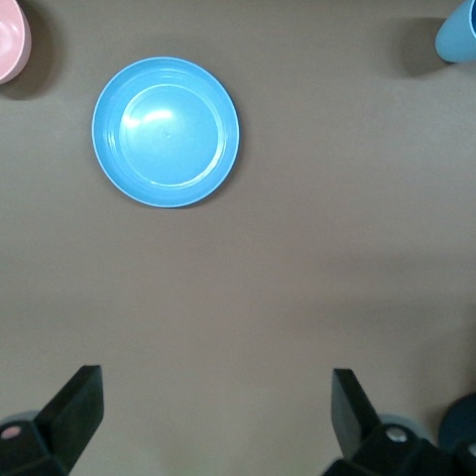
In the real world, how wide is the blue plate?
Something like 7.9 inches.
